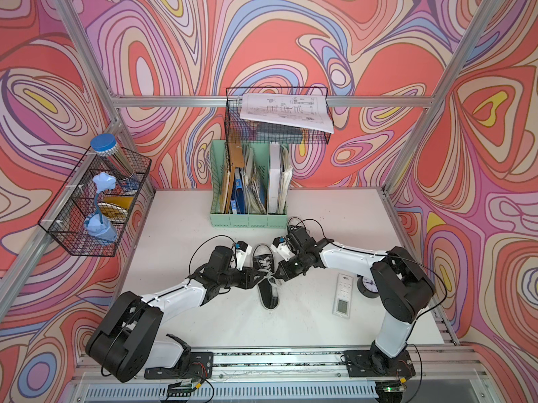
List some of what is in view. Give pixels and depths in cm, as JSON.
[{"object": "white book in organizer", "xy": [272, 208], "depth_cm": 109.8}, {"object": "white remote control", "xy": [342, 301], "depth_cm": 85.9}, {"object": "green perforated file organizer", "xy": [217, 219], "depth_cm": 104.0}]
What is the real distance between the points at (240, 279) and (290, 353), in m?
0.284
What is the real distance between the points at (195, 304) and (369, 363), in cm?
56.0
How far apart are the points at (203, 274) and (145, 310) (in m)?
0.243
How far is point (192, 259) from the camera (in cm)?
74.2
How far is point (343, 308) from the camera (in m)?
0.848
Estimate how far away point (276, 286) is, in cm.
86.9
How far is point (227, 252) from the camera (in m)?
0.716
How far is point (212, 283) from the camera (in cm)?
65.9
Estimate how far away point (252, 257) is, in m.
0.963
